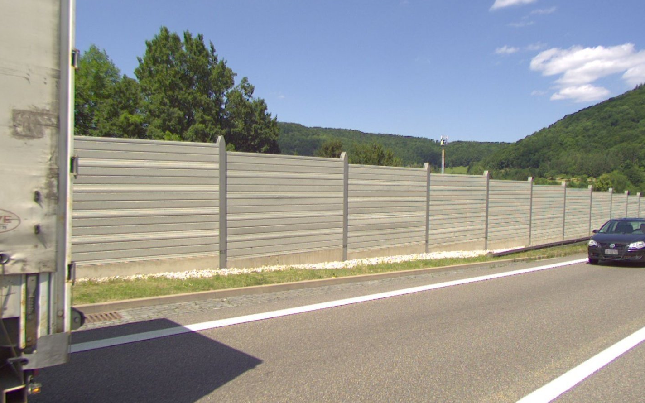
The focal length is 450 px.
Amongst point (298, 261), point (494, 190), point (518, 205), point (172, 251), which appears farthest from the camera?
point (518, 205)

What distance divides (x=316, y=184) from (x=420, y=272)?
356 cm

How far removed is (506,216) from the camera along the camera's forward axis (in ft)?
63.5

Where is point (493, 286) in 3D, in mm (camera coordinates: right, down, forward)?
(3632, 1738, 9654)

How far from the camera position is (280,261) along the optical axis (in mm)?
11610

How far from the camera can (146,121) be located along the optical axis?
119 feet

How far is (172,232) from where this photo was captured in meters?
9.88

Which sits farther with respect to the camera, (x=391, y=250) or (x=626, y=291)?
(x=391, y=250)

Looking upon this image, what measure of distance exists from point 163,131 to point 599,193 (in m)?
29.3

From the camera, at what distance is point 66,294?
7342 millimetres

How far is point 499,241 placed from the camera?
19.1 meters

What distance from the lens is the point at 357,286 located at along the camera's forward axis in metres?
9.32

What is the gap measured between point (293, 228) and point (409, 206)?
4.84m

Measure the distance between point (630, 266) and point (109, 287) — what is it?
45.7 ft

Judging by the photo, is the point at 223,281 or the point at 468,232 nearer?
the point at 223,281

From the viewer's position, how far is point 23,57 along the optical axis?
2.41 metres

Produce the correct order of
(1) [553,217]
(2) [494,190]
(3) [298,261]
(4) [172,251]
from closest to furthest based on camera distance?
(4) [172,251]
(3) [298,261]
(2) [494,190]
(1) [553,217]

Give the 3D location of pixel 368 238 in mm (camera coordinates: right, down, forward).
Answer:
(1385, 1092, 13784)

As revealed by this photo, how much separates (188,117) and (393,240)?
2713cm

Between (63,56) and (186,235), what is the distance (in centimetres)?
783

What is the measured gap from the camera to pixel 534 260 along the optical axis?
15.1m

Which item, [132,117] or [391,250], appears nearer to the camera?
[391,250]

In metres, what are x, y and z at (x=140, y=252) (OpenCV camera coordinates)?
(-3.91, 1.05, 9.50)
